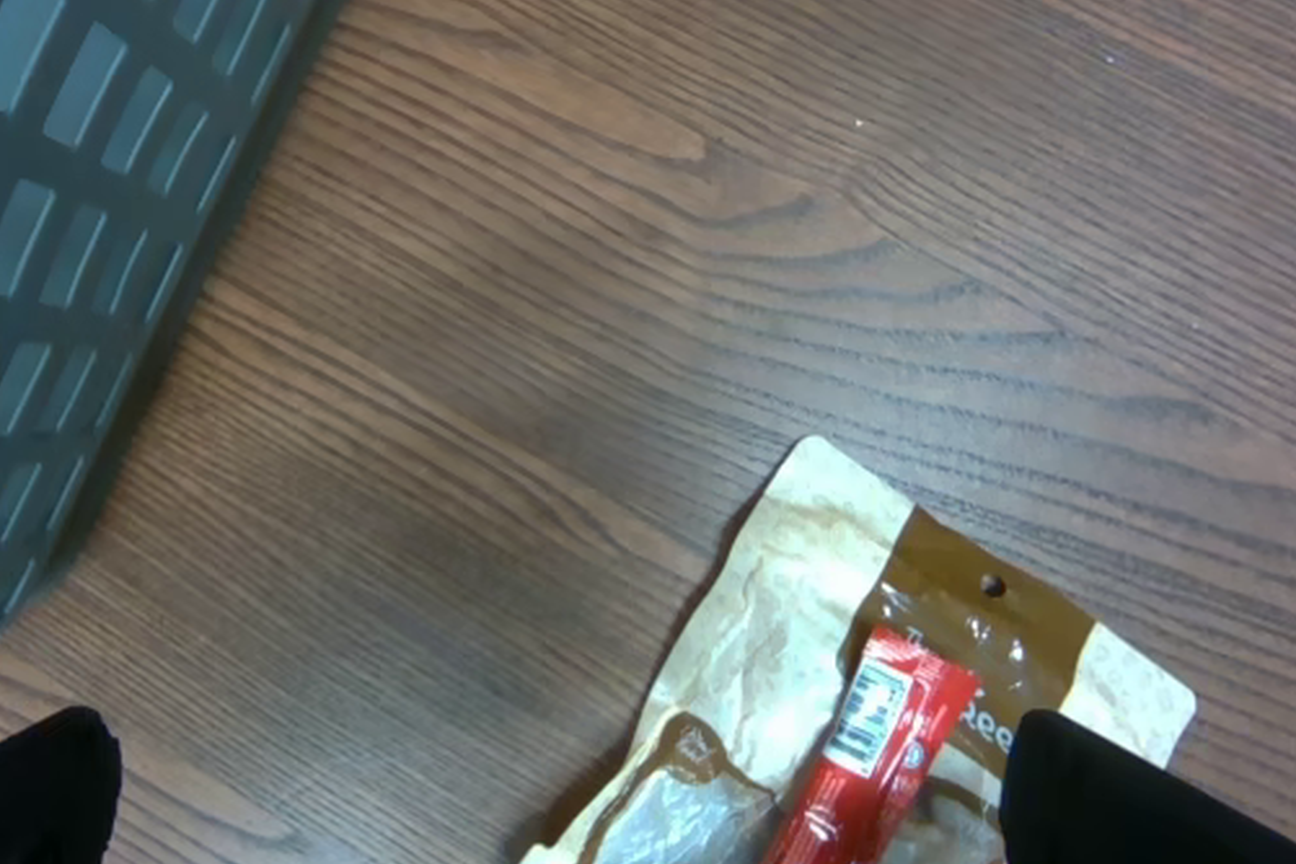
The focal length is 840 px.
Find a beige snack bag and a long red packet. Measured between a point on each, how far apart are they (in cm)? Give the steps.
Beige snack bag: at (847, 562), depth ≈ 27.9 cm
Long red packet: at (911, 686), depth ≈ 26.0 cm
Difference across the image ≈ 3.9 cm
Depth difference = 27.9 − 26.0 = 1.9 cm
Distance = √(difference across the image² + depth difference²) = √(3.9² + 1.9²) = 4.3 cm
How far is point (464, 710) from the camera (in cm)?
29.7
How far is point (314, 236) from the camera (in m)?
0.30
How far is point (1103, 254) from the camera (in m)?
0.27
